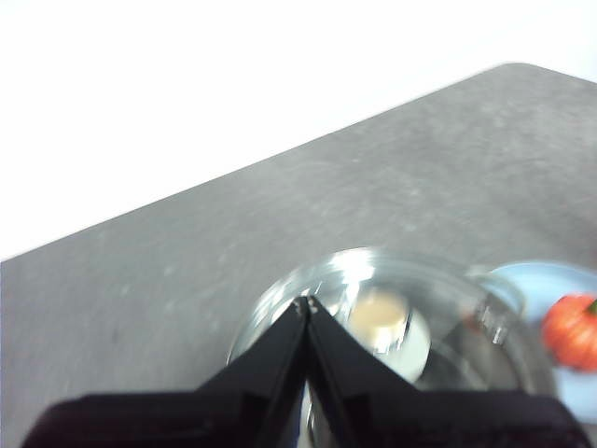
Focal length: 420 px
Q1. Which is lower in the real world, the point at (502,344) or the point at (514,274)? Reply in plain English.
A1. Of the point at (502,344) and the point at (514,274), the point at (514,274) is lower.

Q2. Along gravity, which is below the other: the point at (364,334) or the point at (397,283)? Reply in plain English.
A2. The one that's lower is the point at (397,283).

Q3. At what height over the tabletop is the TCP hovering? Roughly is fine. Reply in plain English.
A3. To bring its tips level with the tabletop, the hand must descend 32 cm.

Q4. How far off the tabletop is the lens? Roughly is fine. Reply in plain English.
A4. The camera is 43 cm above the tabletop.

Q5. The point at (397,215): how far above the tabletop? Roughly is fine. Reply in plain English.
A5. Relative to the tabletop, the height of the point at (397,215) is 0 cm.

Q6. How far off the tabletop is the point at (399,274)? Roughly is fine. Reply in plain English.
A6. Relative to the tabletop, the height of the point at (399,274) is 13 cm.

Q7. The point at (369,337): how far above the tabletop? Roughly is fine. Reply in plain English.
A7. Measured up from the tabletop, the point at (369,337) is at 19 cm.

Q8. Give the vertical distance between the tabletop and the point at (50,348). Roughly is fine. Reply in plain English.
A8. Measured up from the tabletop, the point at (50,348) is at 0 cm.

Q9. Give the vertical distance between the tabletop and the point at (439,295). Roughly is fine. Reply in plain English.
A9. Measured up from the tabletop, the point at (439,295) is at 12 cm.

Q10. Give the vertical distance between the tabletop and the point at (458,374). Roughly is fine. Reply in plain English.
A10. Relative to the tabletop, the height of the point at (458,374) is 8 cm.

